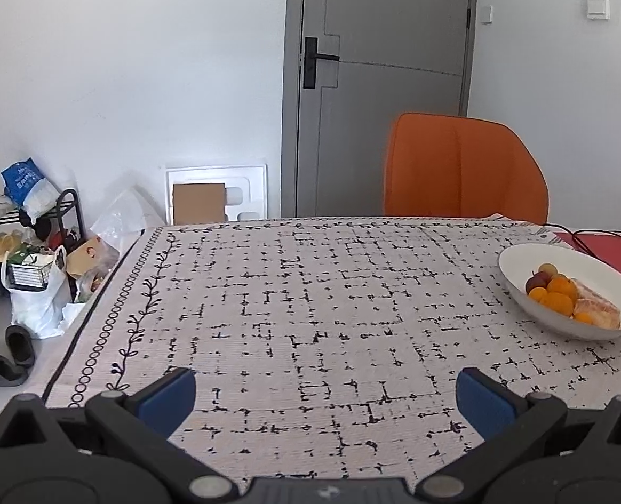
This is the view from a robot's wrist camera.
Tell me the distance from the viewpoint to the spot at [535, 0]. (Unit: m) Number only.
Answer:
1.11
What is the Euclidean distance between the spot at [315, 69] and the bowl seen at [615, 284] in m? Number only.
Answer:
1.53
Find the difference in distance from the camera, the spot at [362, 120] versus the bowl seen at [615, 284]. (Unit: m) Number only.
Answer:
1.34
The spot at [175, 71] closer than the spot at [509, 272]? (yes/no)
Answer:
No
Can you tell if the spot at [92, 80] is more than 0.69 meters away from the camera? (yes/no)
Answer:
Yes
